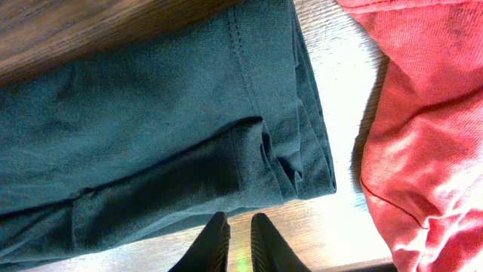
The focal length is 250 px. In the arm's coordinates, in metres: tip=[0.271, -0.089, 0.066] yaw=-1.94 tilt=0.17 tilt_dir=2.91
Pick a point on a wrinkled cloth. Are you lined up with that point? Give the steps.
Wrinkled cloth: pixel (164, 133)
Where the gripper would land: (237, 139)
Offset right in the picture ~ -0.043 m
Offset up in the picture ~ 0.001 m
Picture right, in the arm's axes = (cos(yaw), sin(yaw)) = (cos(-1.94), sin(-1.94)) = (-0.361, -0.933)
Picture up, in the arm's axes = (-sin(yaw), cos(yaw)) = (0.933, -0.361)
Move = offset right * picture right + offset up * picture up = -0.043 * (-0.361, -0.933) + 0.001 * (0.933, -0.361) = (0.016, 0.040) m
New position = tip + move = (0.271, -0.089) + (0.016, 0.040) = (0.287, -0.049) m
Distance to move = sqrt(0.016**2 + 0.040**2) = 0.043 m
Lined up (within 0.02 m)? 0.043 >= 0.02, so no
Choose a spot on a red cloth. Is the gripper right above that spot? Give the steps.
Red cloth: pixel (421, 177)
Where the gripper would land: (237, 139)
Offset right in the picture ~ 0.110 m
Offset up in the picture ~ -0.020 m
Picture right, in the arm's axes = (cos(yaw), sin(yaw)) = (cos(-1.94), sin(-1.94)) = (-0.361, -0.933)
Picture up, in the arm's axes = (-sin(yaw), cos(yaw)) = (0.933, -0.361)
Move = offset right * picture right + offset up * picture up = 0.110 * (-0.361, -0.933) + (-0.020) * (0.933, -0.361) = (-0.058, -0.095) m
New position = tip + move = (0.271, -0.089) + (-0.058, -0.095) = (0.213, -0.184) m
Distance to move = sqrt((-0.058)**2 + (-0.095)**2) = 0.111 m
Lined up (within 0.02 m)? 0.111 >= 0.02, so no
